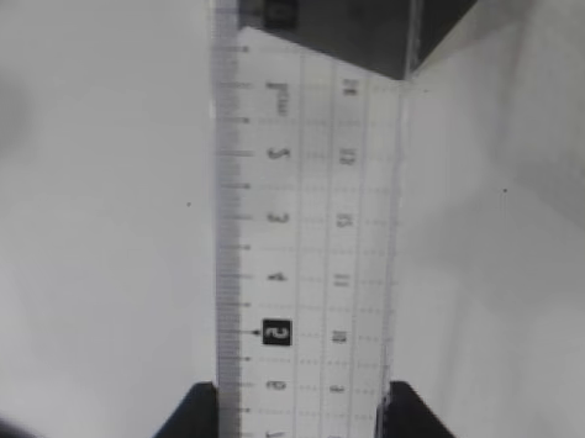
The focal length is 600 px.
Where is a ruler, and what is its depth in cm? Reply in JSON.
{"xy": [306, 123], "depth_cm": 9.7}
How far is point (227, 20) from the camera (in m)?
0.093
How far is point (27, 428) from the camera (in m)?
0.233
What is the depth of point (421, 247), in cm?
24.8
